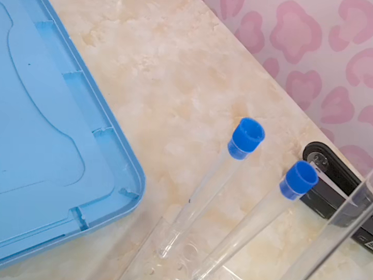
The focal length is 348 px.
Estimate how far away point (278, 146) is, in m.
0.46
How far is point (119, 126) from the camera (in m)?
0.35
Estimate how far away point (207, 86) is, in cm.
46.6
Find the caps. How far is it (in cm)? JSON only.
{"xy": [245, 137], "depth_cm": 19.1}
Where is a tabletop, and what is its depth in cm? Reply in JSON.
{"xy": [177, 32], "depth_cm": 50.0}
